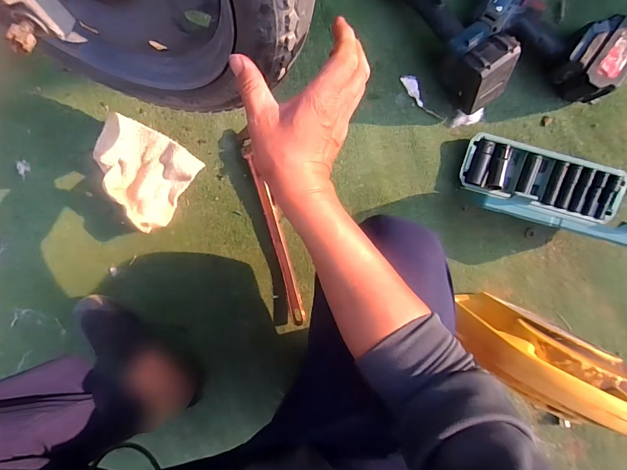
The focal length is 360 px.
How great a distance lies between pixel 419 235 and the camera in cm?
43.6

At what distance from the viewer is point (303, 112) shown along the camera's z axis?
1.048 ft

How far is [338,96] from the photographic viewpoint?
0.34 meters

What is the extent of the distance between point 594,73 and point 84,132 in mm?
878

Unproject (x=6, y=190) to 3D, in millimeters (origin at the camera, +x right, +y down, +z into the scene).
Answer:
(-575, -84, 650)

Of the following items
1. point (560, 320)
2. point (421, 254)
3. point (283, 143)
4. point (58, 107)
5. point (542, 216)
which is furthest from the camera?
point (560, 320)

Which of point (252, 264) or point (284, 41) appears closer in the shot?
point (284, 41)

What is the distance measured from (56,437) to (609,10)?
1.05 metres

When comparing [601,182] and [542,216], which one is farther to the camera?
[601,182]

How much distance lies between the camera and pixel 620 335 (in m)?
0.74

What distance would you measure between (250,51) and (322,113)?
103 millimetres

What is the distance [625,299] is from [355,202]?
55.2 centimetres

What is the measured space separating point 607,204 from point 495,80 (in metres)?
0.32

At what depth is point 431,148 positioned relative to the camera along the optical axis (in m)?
0.69

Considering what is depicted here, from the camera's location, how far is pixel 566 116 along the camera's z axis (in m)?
0.70

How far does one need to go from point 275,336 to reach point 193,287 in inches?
7.29

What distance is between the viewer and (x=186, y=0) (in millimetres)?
340

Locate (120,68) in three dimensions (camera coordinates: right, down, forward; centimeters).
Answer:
(-25.4, -21.8, 46.4)

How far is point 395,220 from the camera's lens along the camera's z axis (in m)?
0.44

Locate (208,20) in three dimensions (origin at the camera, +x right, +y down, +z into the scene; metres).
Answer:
(-0.109, -0.222, 0.370)

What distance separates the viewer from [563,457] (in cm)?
79.0

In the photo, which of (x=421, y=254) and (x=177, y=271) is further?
(x=177, y=271)

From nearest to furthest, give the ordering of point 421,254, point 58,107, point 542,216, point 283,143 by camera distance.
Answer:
point 283,143 < point 421,254 < point 542,216 < point 58,107
